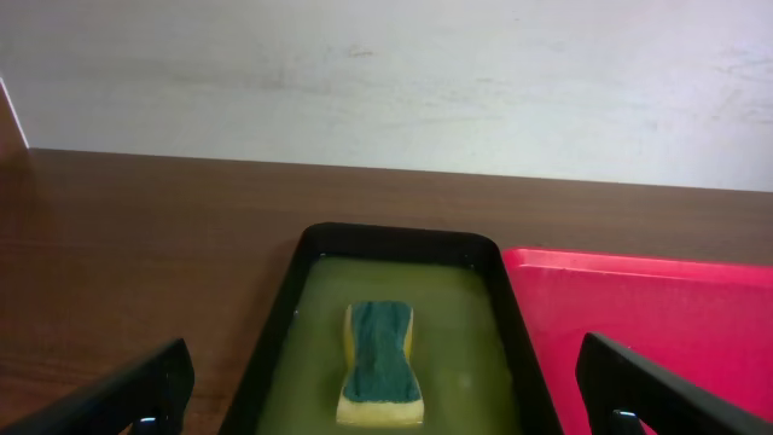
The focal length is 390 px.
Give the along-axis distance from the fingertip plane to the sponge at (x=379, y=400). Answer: 9.6 centimetres
